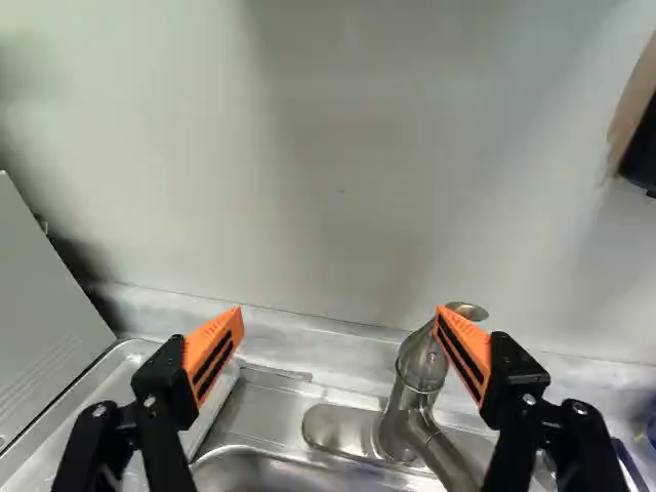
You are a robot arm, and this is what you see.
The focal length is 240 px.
1. does the camera sit more than 10 cm from the faucet @ 417,375
(yes/no)
yes
2. Check whether the distance from the camera to pixel 272,362 is below 23 cm. (yes/no)
no
3. Say the depth of pixel 183,31. Measure in centimeters. Leave out the unit.
21.2
4. Work out how far pixel 285,91 is from the camera's viewpoint. Measure in centimeters. Leave out the unit.
22.5
5. how far between pixel 183,31 and the faucet @ 417,375
Measure in centimeters. Leave out the unit.
37.8
6. need distance pixel 367,284 to pixel 272,362
Measure in centimeters. Leave out the unit.
22.5
